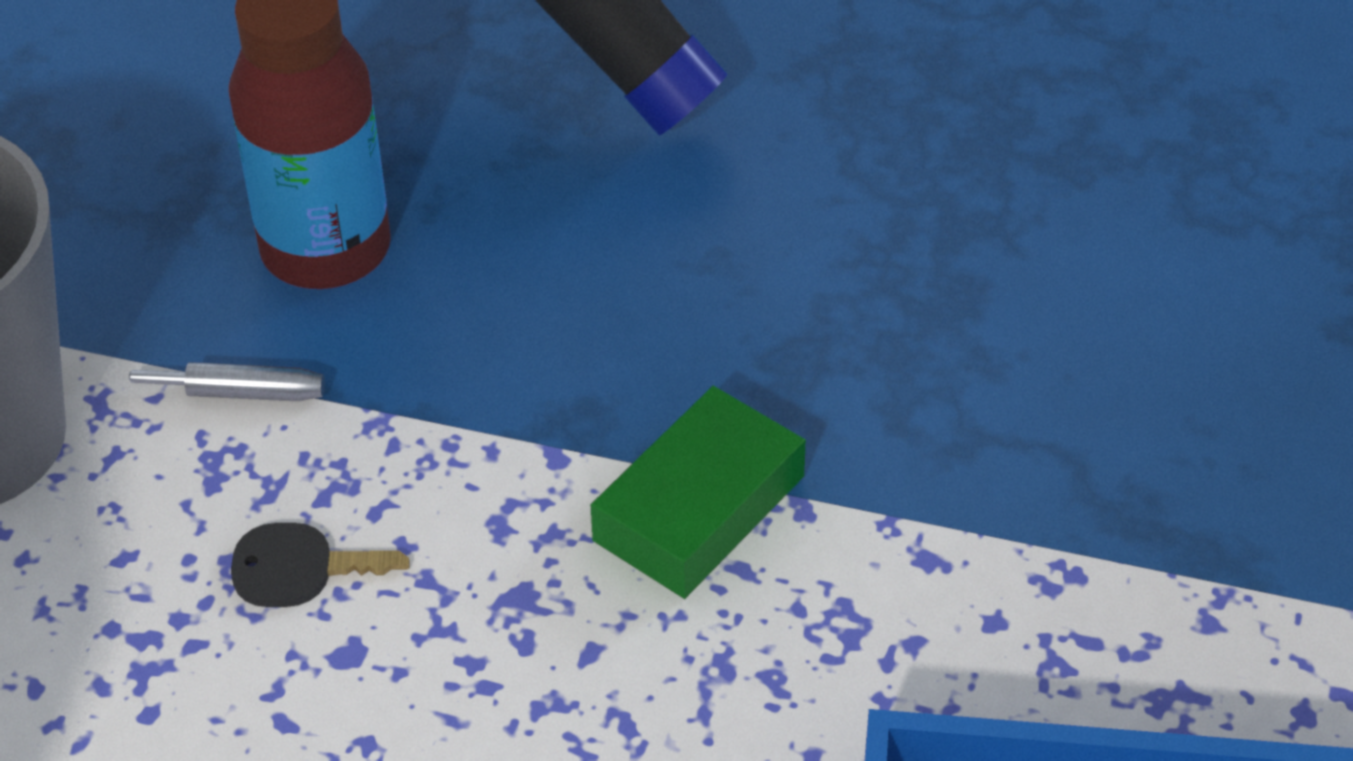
**From the camera, how far is the bottle at (308, 144)?**
762 mm.

**What's the 3D distance the block at (698, 491) to the key at (298, 564)?**
116 mm.

**What distance separates the key at (298, 564) from the camera?**
732 mm.

**From the camera, how far is the block at (698, 491)?**
730 mm.

